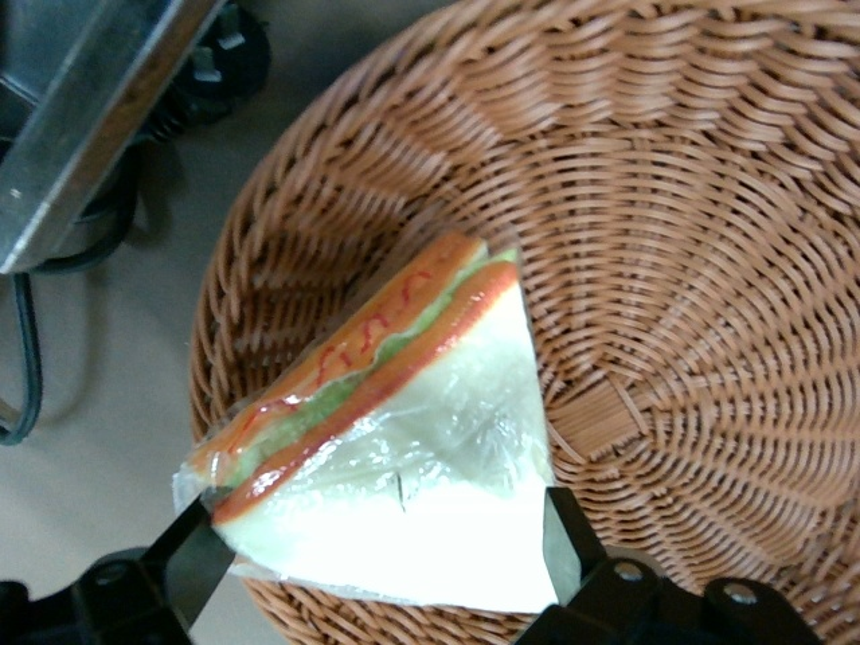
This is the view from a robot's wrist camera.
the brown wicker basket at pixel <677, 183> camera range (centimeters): 18.2
